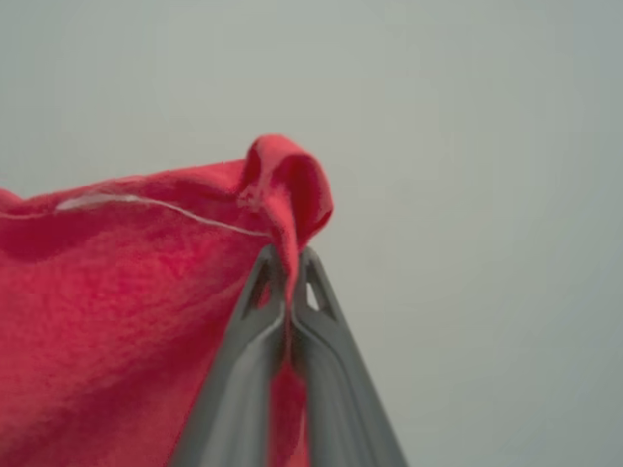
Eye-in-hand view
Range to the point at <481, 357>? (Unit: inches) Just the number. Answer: 18.6
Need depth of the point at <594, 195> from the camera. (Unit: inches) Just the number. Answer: 18.3
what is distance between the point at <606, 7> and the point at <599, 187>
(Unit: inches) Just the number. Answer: 7.5
